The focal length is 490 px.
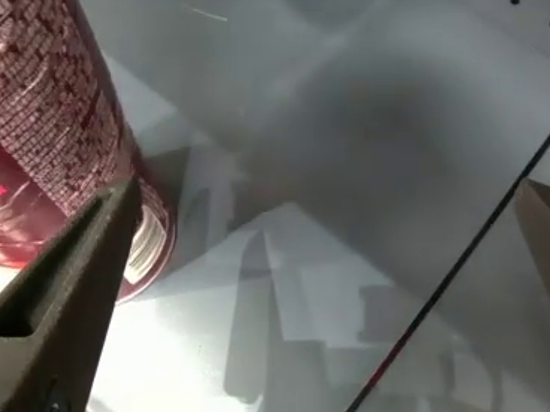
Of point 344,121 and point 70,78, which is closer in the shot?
point 70,78

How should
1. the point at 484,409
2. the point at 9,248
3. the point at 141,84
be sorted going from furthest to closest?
the point at 141,84, the point at 484,409, the point at 9,248

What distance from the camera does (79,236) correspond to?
97 mm

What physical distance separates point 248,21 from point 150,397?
21.1cm

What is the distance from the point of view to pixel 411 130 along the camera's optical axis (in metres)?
0.26

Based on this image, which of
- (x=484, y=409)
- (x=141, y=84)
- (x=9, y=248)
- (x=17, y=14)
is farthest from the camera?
(x=141, y=84)

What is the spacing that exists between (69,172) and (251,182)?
131mm

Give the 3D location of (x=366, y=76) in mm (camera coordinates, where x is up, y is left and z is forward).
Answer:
(74, -53, 275)

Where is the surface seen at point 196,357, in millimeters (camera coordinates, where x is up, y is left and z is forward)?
(-69, 35, 223)

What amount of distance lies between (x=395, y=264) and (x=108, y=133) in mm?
153

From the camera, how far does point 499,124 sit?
0.865 feet

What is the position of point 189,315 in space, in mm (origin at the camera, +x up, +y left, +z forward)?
(-51, 40, 230)

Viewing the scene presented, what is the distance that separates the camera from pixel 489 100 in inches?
10.57

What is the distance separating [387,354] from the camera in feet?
0.73

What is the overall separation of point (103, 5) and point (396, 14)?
17.6 centimetres

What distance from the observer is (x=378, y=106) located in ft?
0.88

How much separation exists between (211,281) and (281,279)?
34mm

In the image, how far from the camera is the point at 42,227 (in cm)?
13.9

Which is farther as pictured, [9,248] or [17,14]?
[9,248]

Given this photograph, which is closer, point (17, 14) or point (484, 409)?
point (17, 14)

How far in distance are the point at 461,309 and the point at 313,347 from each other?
7.3 cm

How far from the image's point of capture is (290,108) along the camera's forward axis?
26.9 centimetres

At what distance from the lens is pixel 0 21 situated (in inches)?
3.58
